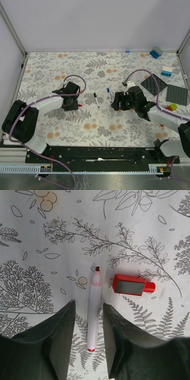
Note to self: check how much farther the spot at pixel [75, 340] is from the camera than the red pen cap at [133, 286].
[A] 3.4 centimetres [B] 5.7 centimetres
[A]
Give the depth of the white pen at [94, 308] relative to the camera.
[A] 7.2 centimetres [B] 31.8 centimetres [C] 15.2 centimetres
[C]
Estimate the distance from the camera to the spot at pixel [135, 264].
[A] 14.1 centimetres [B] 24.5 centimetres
[A]
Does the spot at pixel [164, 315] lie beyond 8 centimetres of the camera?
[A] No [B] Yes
[B]
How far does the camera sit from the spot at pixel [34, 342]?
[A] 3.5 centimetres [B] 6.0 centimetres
[B]
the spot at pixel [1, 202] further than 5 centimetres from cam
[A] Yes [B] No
[A]
